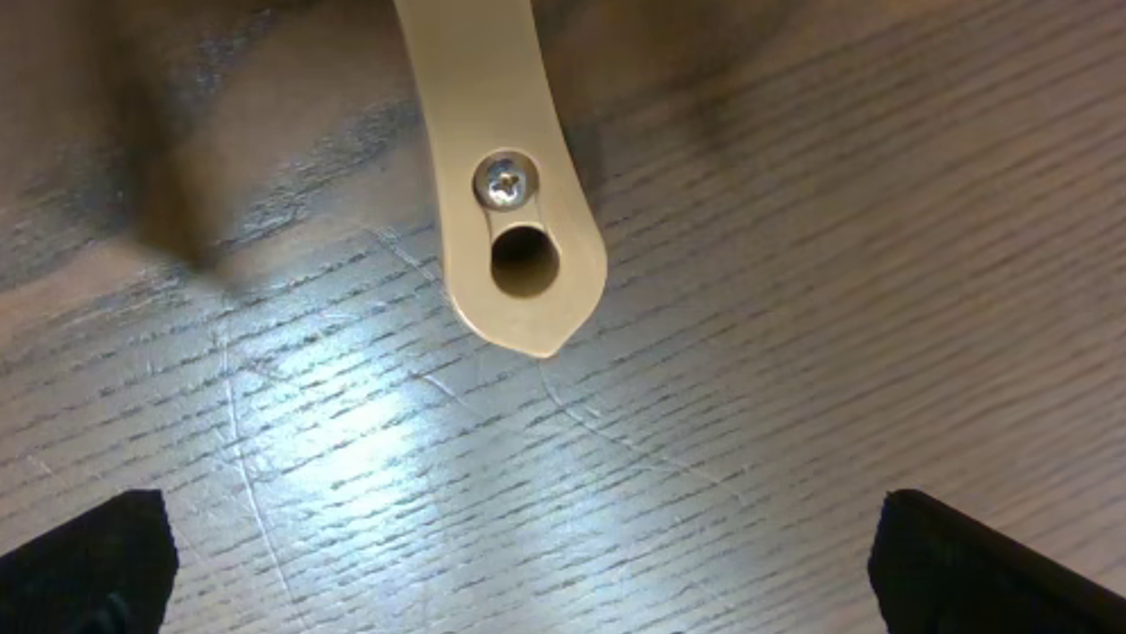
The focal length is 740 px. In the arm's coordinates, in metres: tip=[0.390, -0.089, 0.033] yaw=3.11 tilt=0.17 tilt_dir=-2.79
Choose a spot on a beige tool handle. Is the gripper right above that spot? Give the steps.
Beige tool handle: pixel (526, 263)
Where the gripper would land: (479, 386)
Gap right in the image ≈ 0.006 m
Gap up in the image ≈ 0.028 m
Image right, in the arm's axes = (cos(yaw), sin(yaw)) = (cos(3.11), sin(3.11)) = (-1.000, 0.032)
Image up, in the arm's axes = (-sin(yaw), cos(yaw)) = (-0.032, -1.000)
Move = gap right × image right + gap up × image up = 0.006 × (-1.000, 0.032) + 0.028 × (-0.032, -1.000) = (-0.007, -0.028) m
Goal = tip + move = (0.390, -0.089) + (-0.007, -0.028) = (0.383, -0.117) m
Length of the move = √((-0.007)² + (-0.028)²) = 0.029 m
Lined up (within 0.02 m)? 0.029 ≥ 0.02, so no
